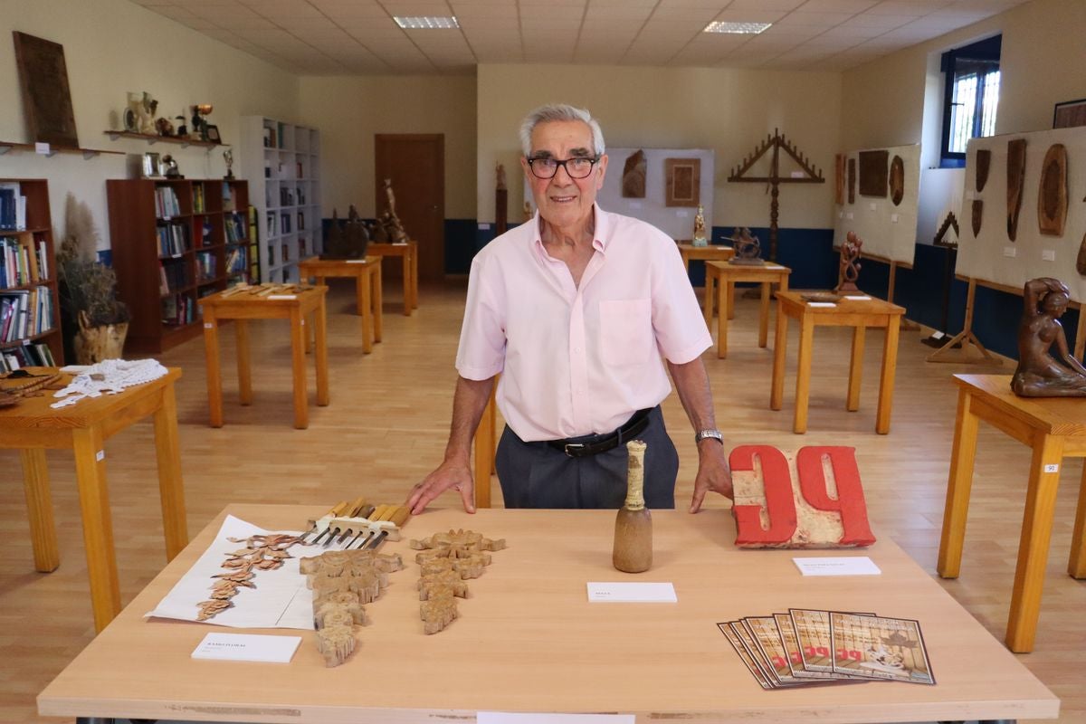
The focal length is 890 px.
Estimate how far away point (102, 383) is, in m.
3.012
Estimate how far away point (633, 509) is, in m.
1.688
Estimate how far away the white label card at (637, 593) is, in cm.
161.5
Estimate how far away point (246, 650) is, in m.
1.423
